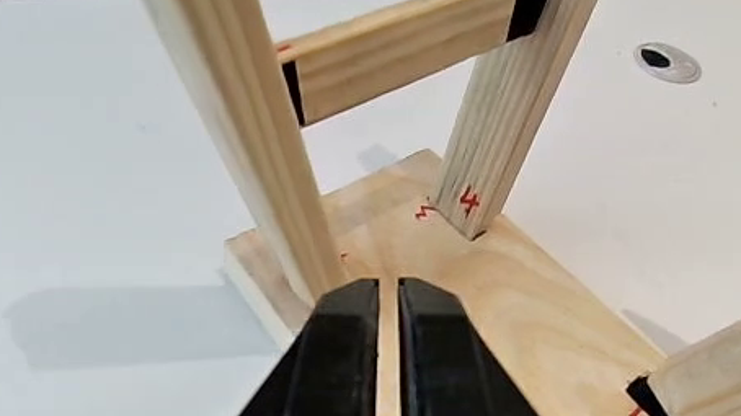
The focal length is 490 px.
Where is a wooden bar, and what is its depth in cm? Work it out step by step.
Location: (340, 66)
Edges: (413, 1), (437, 70)
Size in the image = sqrt((437 - 413)^2 + (70 - 1)^2) = 73 px
True size: about 2.1 cm
Depth = focal length * true size / size in the image = 490 * 2.1 / 73 = 14.1 cm
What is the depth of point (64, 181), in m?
0.282
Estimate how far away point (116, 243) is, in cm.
26.2
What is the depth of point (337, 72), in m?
0.134
